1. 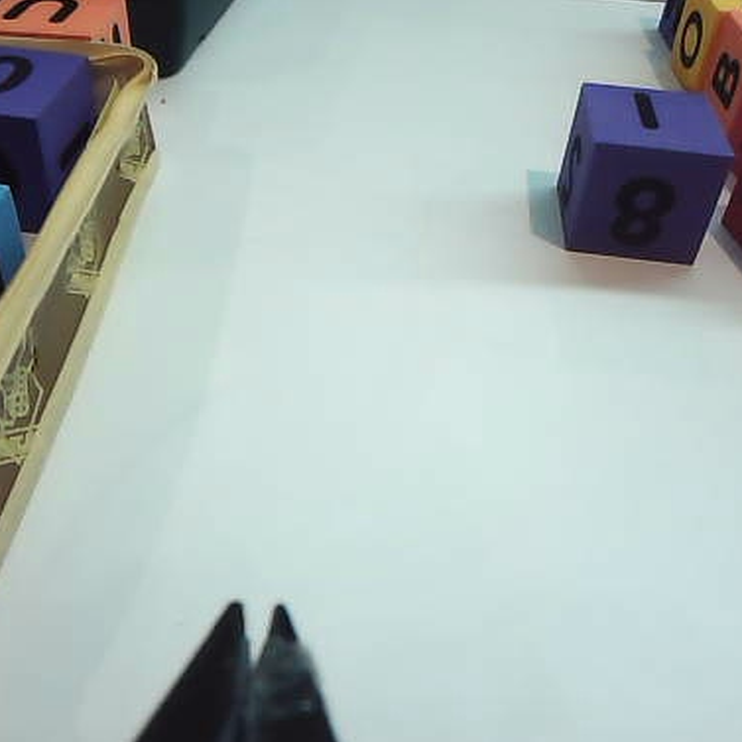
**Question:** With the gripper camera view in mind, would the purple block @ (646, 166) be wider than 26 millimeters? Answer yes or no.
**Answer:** Yes

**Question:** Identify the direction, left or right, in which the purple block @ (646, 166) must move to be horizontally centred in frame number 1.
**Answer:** left

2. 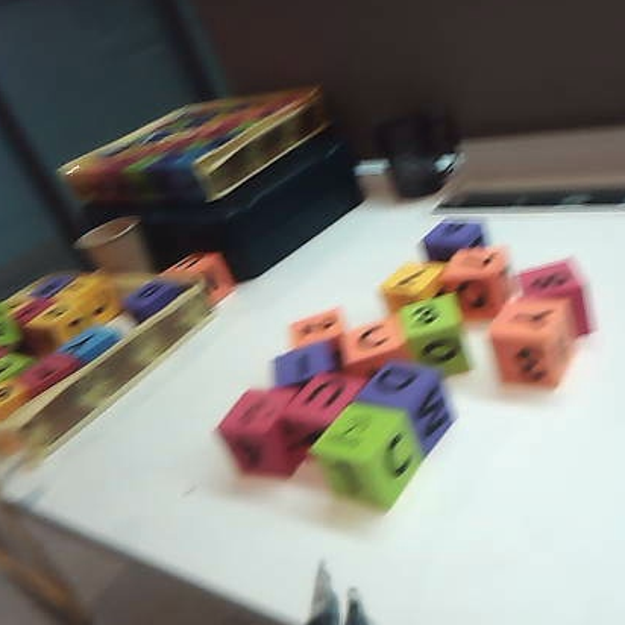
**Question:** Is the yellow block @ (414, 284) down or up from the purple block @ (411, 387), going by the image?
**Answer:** up

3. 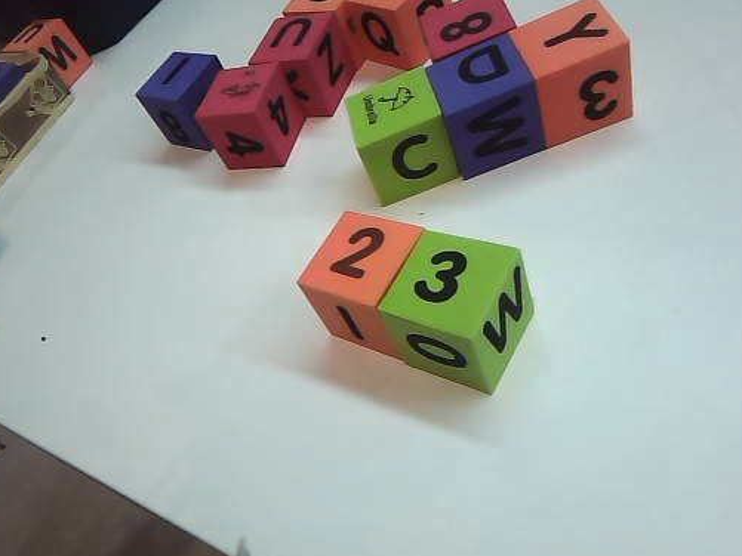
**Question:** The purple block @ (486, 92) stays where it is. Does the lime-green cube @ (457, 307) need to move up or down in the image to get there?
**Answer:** up

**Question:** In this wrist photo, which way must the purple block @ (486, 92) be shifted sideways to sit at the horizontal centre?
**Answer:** left

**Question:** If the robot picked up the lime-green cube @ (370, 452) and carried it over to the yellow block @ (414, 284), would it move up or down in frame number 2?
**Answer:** up

